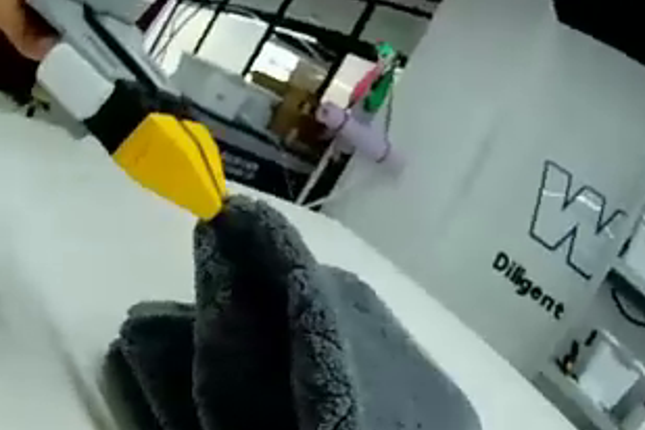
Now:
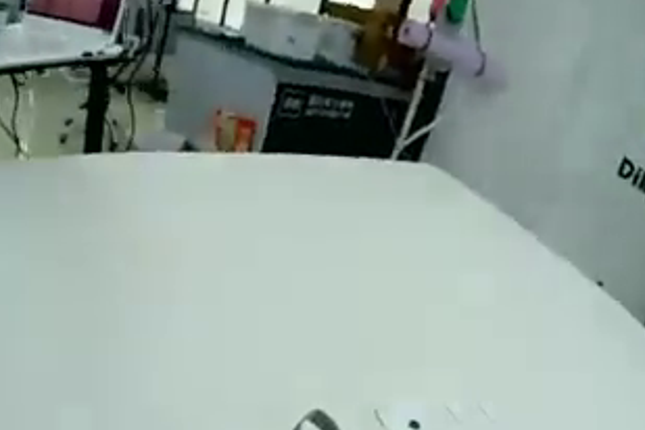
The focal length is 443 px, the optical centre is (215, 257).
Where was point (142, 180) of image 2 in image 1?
hidden
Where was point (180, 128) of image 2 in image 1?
hidden
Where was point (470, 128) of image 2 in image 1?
[361, 207]
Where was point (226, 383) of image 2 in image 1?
hidden
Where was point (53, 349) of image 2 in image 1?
[130, 253]
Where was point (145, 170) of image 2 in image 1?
hidden
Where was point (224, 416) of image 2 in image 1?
hidden
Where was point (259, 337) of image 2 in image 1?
hidden
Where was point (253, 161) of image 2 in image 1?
hidden
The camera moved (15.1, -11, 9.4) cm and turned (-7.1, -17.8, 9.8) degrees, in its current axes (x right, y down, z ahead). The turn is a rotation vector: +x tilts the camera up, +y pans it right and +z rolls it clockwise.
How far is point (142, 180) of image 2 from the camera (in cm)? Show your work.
Match in image 1: hidden, so can't triangulate
Depth ≈ 52.7 cm
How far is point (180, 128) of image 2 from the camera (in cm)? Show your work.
Match in image 1: hidden, so can't triangulate
Depth ≈ 278.4 cm
